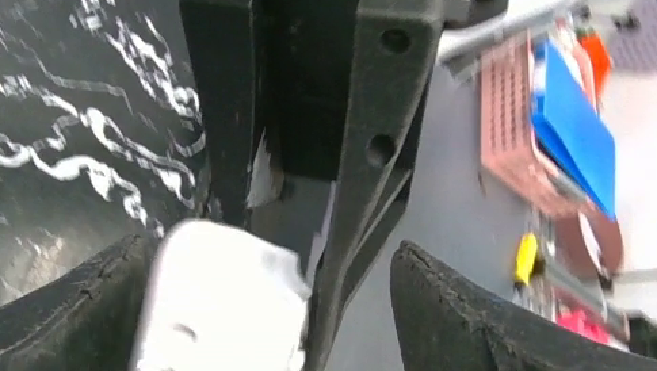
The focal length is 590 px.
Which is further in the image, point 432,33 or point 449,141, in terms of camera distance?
point 449,141

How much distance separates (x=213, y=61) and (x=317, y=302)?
80 millimetres

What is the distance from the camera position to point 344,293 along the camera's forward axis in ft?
0.665

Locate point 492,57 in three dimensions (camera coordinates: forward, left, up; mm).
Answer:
(889, -241, 190)

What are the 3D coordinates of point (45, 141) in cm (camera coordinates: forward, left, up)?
(41.0, 20.7, 3.2)

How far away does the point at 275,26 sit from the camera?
17.7 centimetres

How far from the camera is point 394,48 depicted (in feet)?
0.517

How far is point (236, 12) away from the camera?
159mm

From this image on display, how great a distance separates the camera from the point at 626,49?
9.263 feet

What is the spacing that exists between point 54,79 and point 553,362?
1.435 feet

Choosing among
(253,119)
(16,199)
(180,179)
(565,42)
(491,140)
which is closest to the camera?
(253,119)

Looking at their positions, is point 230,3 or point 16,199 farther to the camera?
point 16,199

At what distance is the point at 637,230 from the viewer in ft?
7.924

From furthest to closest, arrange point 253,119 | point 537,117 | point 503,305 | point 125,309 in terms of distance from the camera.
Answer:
point 537,117 > point 253,119 > point 125,309 > point 503,305

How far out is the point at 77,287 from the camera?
0.102m

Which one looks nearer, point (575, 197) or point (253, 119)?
point (253, 119)

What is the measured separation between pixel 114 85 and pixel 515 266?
601 millimetres

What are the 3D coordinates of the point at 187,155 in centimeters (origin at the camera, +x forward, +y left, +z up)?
(49.7, 12.2, 2.6)

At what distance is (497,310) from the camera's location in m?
0.098

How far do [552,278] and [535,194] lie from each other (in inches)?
4.79

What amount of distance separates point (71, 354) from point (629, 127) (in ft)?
9.519

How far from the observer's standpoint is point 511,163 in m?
0.820
